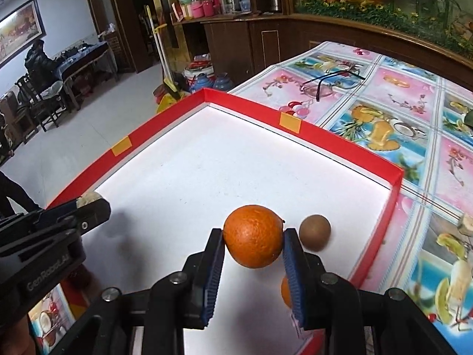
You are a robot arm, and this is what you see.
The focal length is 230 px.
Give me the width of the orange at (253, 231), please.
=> Maybe 28mm.
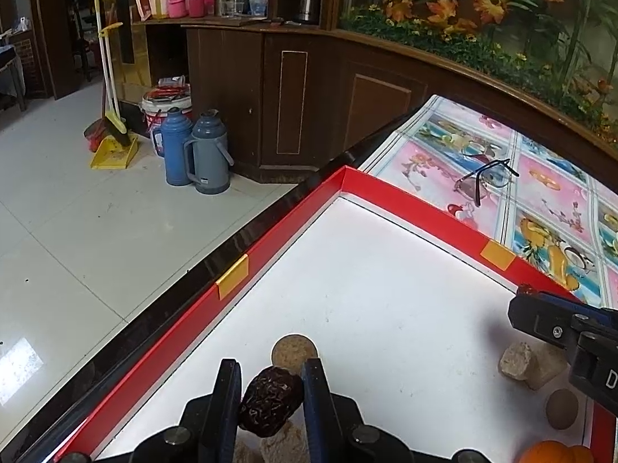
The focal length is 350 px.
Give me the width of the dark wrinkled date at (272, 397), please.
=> Maybe 18mm.
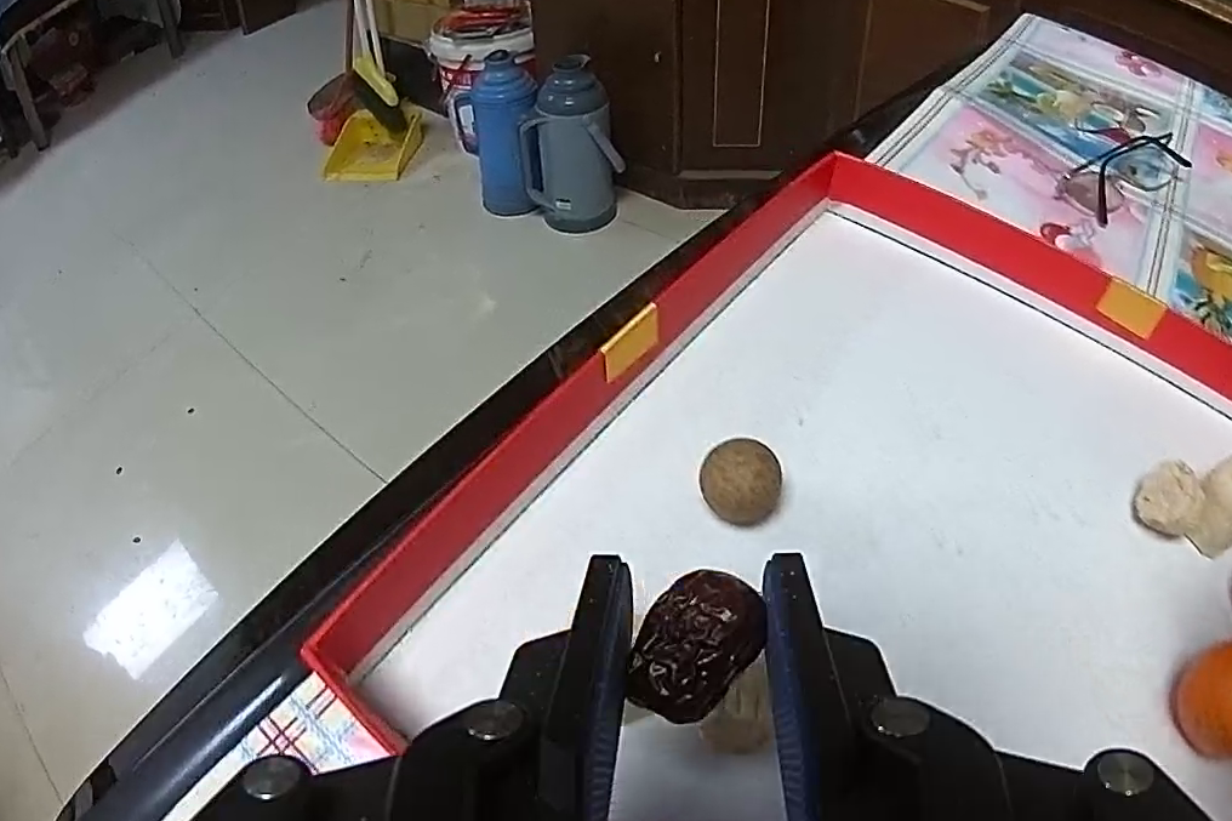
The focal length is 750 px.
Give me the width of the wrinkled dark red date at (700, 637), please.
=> Maybe 18mm.
